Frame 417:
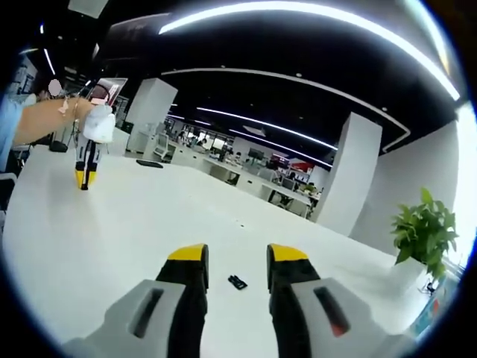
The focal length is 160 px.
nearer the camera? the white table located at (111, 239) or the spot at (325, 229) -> The white table located at (111, 239).
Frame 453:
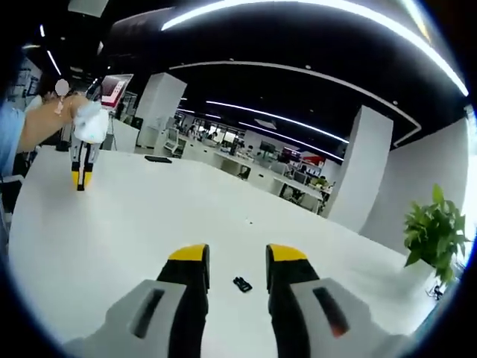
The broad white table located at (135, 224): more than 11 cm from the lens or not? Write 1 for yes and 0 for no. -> 1
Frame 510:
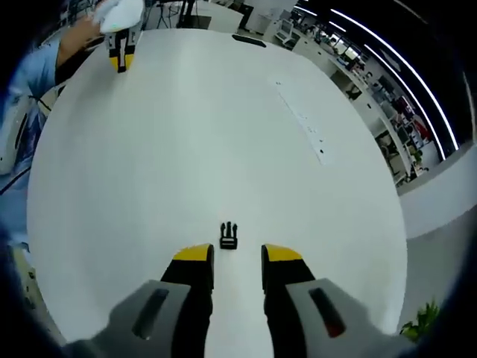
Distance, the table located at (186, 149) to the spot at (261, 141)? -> 12 cm.
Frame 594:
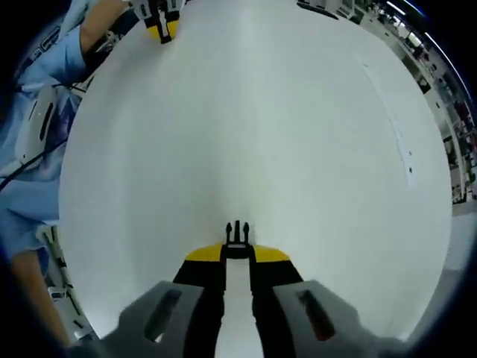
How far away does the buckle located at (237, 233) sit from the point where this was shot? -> 13 cm.
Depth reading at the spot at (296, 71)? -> 17 cm.
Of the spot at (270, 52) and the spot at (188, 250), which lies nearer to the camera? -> The spot at (188, 250).
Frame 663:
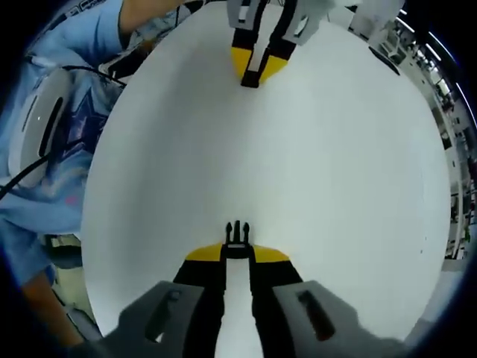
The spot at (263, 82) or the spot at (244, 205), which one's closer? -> The spot at (244, 205).
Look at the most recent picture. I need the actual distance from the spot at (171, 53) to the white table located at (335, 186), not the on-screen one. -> 29 cm.
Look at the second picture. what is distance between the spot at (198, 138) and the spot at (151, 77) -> 266 cm.
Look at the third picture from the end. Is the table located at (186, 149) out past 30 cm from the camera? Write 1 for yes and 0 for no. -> 0
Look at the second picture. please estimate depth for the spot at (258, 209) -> 64 cm.
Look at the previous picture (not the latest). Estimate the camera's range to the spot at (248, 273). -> 12 cm.
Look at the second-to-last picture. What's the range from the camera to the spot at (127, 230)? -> 13 cm.
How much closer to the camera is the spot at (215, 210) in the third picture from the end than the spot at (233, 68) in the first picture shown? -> 217 cm.
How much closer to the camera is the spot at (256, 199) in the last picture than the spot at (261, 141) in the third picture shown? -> 12 cm.
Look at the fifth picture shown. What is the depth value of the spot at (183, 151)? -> 14 cm.
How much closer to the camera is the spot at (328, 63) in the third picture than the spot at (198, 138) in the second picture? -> 277 cm.
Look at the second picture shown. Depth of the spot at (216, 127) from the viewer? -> 442 cm.
